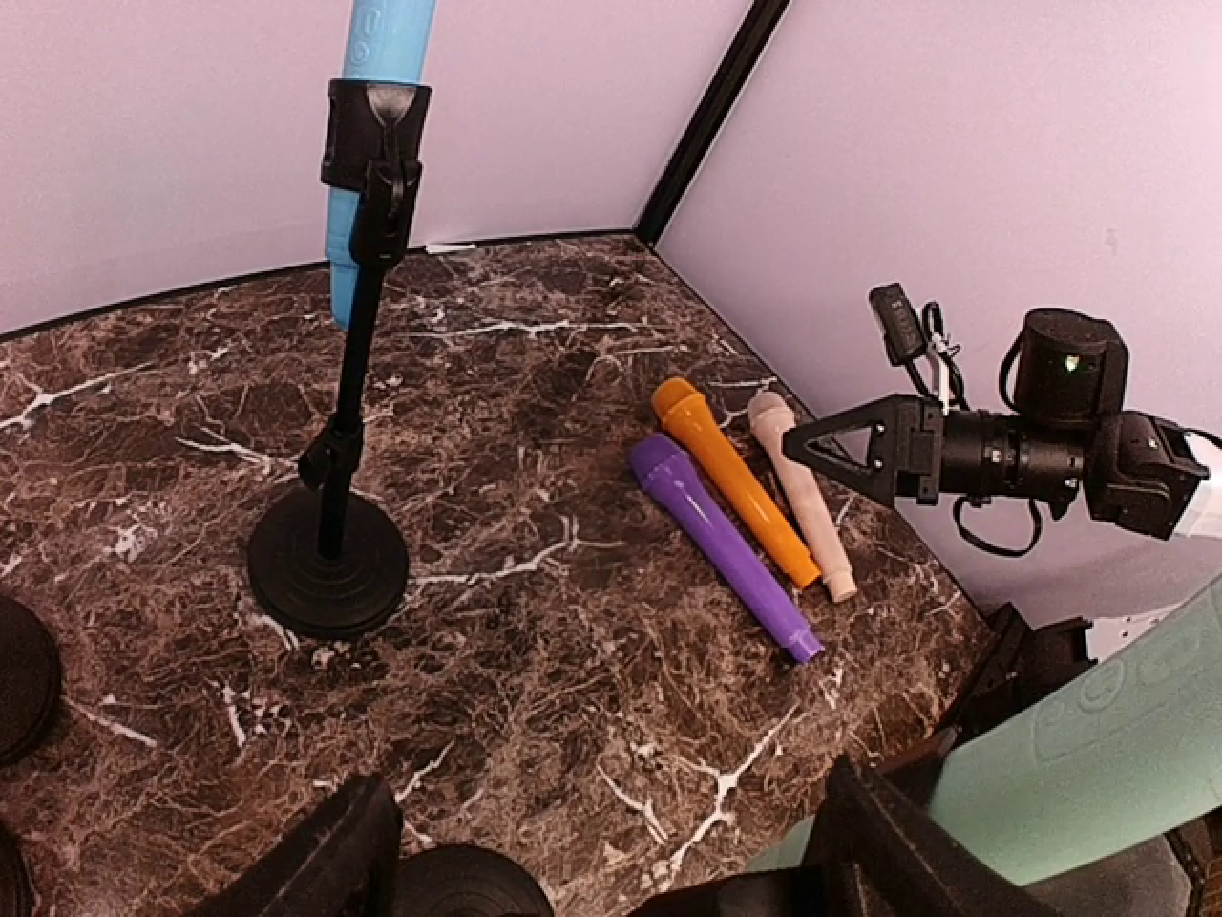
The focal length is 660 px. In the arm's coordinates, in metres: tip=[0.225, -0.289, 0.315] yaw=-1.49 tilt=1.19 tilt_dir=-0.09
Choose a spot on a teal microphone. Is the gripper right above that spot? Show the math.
Teal microphone: at (388, 33)
Where the gripper would land: (400, 894)
Gap right in the image ≈ -0.099 m
Gap up in the image ≈ 0.240 m
Image right, in the arm's axes = (cos(yaw), sin(yaw)) = (cos(-1.49), sin(-1.49)) = (0.081, -0.997)
Image up, in the arm's axes = (-sin(yaw), cos(yaw)) = (0.997, 0.081)
Move = gap right * image right + gap up * image up = -0.099 * (0.081, -0.997) + 0.240 * (0.997, 0.081) = (0.231, 0.118) m
New position = tip + move = (0.225, -0.289) + (0.231, 0.118) = (0.456, -0.171) m
Distance to move = sqrt(0.231^2 + 0.118^2) = 0.259 m
Lined up (within 0.02 m)? 0.259 >= 0.02, so no
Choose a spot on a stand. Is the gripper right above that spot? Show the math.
Stand: at (325, 554)
Where the gripper would land: (400, 894)
Gap right in the image ≈ -0.080 m
Gap up in the image ≈ 0.199 m
Image right, in the arm's axes = (cos(yaw), sin(yaw)) = (cos(-1.49), sin(-1.49)) = (0.081, -0.997)
Image up, in the arm's axes = (-sin(yaw), cos(yaw)) = (0.997, 0.081)
Move = gap right * image right + gap up * image up = -0.080 * (0.081, -0.997) + 0.199 * (0.997, 0.081) = (0.192, 0.096) m
New position = tip + move = (0.225, -0.289) + (0.192, 0.096) = (0.417, -0.193) m
Distance to move = sqrt(0.192^2 + 0.096^2) = 0.215 m
Lined up (within 0.02 m)? 0.215 >= 0.02, so no
